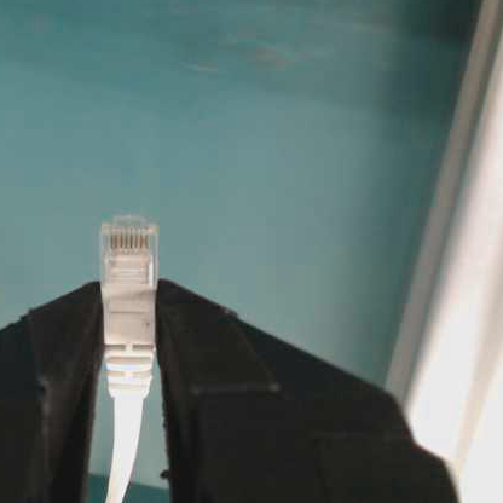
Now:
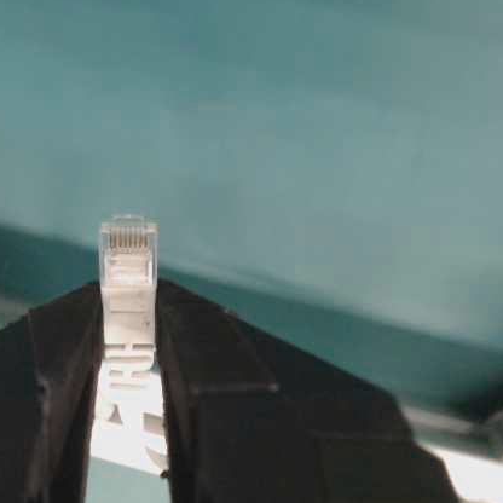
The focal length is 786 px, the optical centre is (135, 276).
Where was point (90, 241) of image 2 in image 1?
out of view
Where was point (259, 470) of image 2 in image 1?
on the gripper
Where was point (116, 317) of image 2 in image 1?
moved
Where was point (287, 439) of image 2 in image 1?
on the gripper
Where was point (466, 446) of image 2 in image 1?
out of view
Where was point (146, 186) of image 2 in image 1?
out of view
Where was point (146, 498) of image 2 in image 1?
out of view
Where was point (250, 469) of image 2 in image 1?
on the gripper
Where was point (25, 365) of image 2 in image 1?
on the gripper
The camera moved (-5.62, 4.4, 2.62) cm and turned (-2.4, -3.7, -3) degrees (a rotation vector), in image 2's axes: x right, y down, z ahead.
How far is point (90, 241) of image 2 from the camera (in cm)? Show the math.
Same point in image 1: out of view, so can't triangulate
Depth by eye ≈ 23.7 cm
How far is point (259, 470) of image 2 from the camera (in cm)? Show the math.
Same point in image 1: it moves with the camera, so can't triangulate
Depth by eye ≈ 7.6 cm
